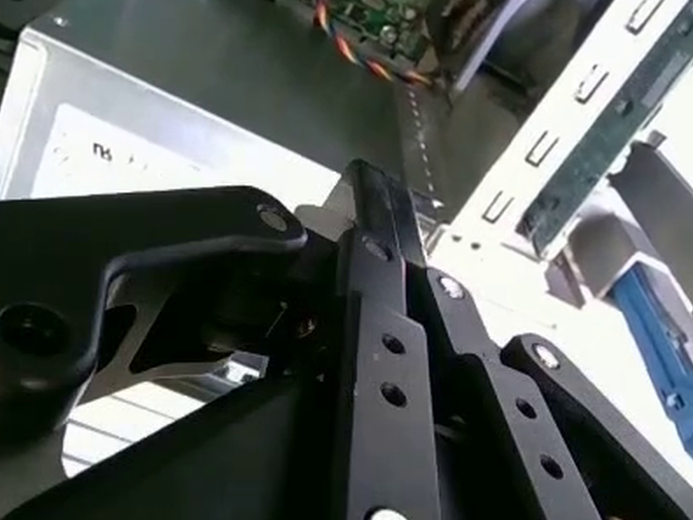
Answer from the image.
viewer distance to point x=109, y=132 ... 21 cm.
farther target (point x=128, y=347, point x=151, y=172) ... Point x=151, y=172.
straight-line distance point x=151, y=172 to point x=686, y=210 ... 25 cm.
